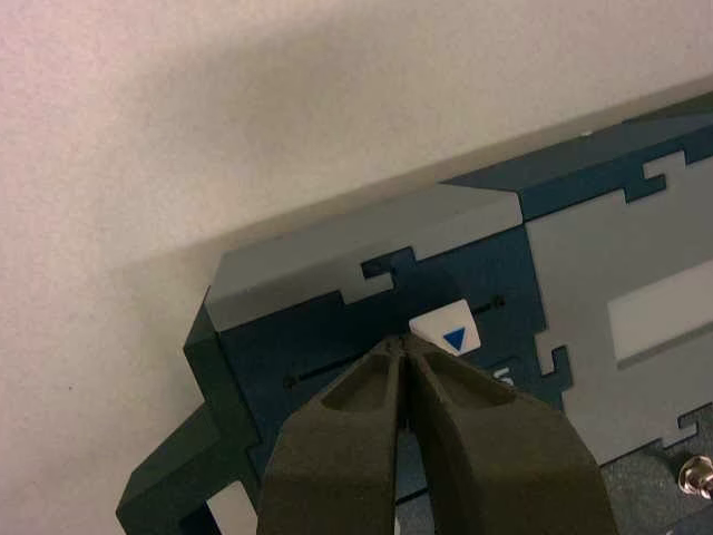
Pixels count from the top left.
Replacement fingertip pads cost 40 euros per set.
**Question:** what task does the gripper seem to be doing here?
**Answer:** moving a slider on a panel

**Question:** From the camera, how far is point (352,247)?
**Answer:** About 14.4 centimeters

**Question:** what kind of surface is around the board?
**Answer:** It's a plain, pale, off-white surface.

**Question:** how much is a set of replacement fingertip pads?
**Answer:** A set costs 40 euros.

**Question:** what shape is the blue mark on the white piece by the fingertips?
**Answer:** It's a triangle.

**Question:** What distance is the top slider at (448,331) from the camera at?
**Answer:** About 14.4 centimeters

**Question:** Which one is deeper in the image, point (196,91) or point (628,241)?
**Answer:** Point (196,91)

